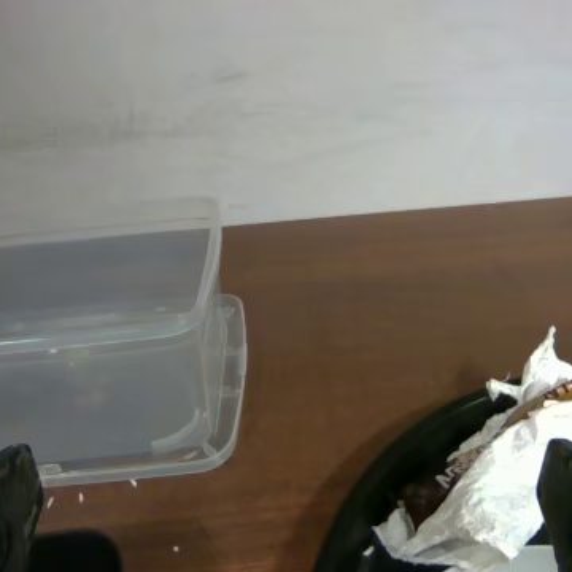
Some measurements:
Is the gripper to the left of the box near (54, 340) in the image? no
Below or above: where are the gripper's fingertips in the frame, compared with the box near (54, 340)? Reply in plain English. In the frame, the gripper's fingertips are below the box near (54, 340).
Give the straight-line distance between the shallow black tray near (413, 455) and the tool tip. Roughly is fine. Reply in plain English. The shallow black tray near (413, 455) lies roughly 0.21 m from the fingertips.
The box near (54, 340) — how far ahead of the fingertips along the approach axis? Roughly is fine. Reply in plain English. For the fingertips to be even with the box near (54, 340), the arm must advance 0.15 m.
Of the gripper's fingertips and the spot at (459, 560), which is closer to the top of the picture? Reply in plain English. The gripper's fingertips are nearer the top of the picture than the spot at (459, 560).
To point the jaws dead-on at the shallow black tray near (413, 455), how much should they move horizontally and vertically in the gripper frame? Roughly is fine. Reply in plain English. In the gripper's frame, pointing the fingers straight at the shallow black tray near (413, 455) calls for a shift of 0.07 m to the right and 0.14 m down.
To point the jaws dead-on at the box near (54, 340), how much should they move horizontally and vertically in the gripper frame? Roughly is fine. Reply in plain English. The alignment correction needed for the box near (54, 340) in the gripper frame is 0.12 m to the left and 0.06 m down.
